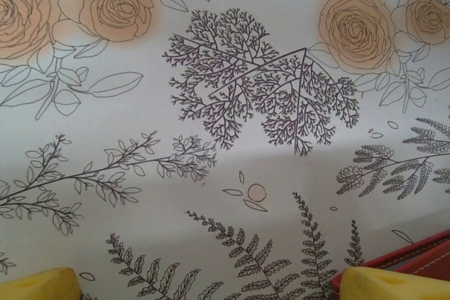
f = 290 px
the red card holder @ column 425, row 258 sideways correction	right 8 cm
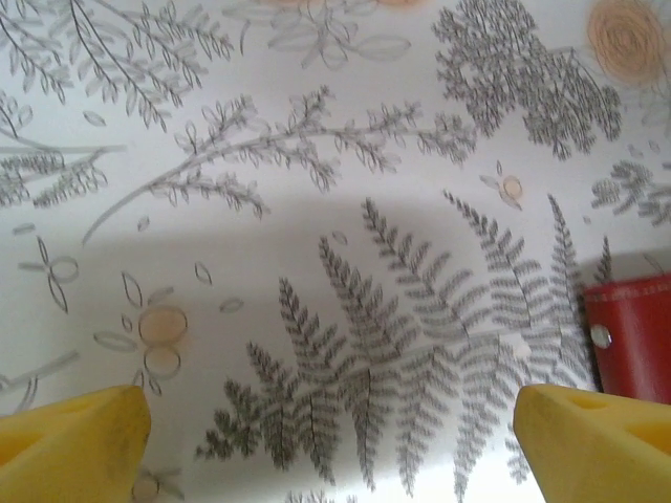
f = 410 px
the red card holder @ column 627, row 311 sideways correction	right 9 cm
